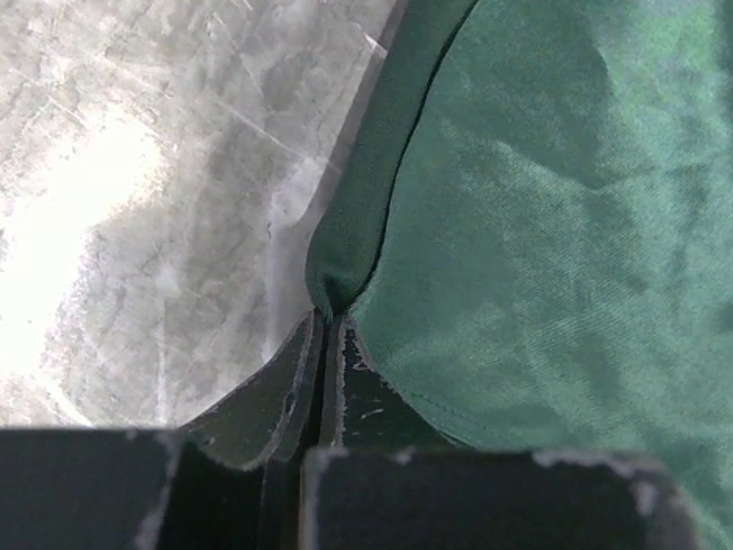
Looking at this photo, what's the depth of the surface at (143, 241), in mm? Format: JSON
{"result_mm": 156}

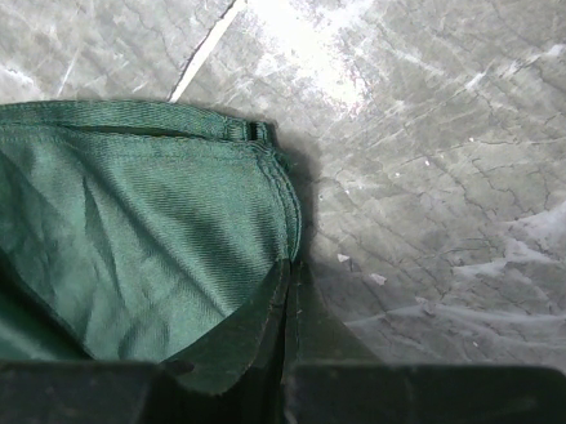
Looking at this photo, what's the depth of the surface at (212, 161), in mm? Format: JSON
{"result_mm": 152}

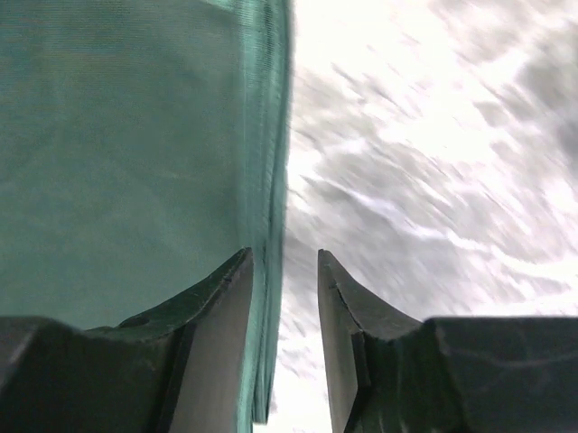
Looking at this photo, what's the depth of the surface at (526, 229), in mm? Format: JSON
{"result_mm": 161}

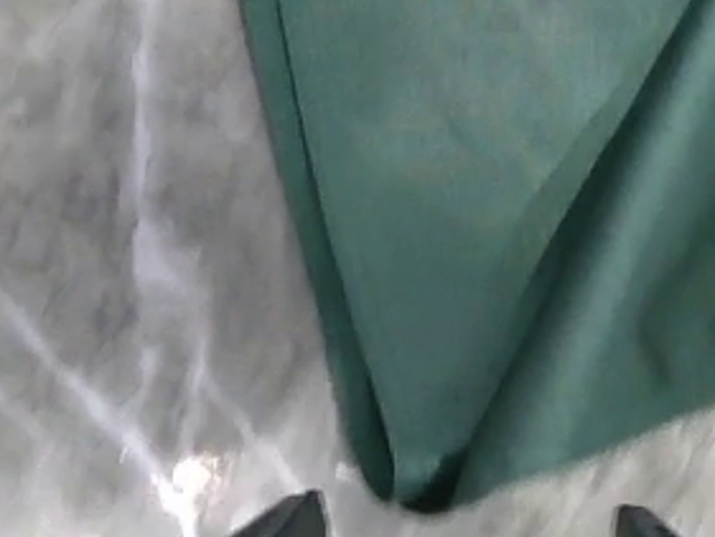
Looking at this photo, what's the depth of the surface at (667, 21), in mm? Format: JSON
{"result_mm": 236}

